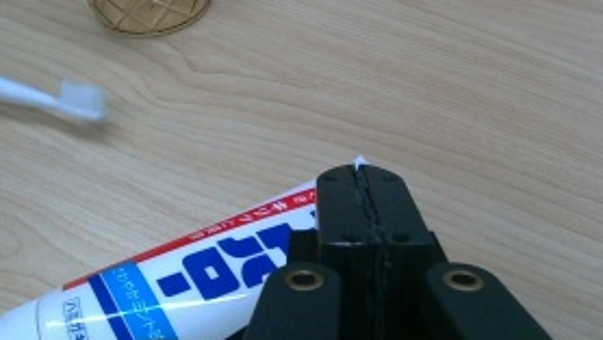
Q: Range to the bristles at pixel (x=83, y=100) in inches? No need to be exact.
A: 9in.
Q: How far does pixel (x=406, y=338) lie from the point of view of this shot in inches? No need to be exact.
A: 3in.
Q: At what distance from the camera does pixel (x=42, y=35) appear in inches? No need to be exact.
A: 11in.
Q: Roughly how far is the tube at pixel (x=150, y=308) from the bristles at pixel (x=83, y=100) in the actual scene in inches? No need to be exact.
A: 5in.
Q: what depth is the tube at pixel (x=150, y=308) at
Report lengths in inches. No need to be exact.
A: 5in.
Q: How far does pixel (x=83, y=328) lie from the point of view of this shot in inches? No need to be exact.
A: 5in.
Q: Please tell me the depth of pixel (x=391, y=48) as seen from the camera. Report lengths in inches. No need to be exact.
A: 10in.
